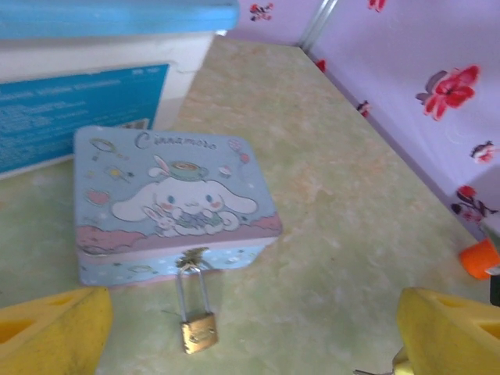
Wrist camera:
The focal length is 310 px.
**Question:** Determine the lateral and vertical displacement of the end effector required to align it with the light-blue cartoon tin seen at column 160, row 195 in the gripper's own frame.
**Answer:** You'd move 8.0 centimeters left and 6.1 centimeters down.

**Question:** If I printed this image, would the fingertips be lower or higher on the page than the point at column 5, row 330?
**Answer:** The fingertips are higher in the image.

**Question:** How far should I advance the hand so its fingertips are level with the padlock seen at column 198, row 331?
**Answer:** About 9.8 centimeters, forward only.

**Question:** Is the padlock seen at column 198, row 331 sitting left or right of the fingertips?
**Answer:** Left!

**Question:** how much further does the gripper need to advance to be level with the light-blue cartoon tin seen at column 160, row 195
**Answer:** 15.4 centimeters.

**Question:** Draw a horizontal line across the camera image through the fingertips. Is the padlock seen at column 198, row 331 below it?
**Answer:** Yes.

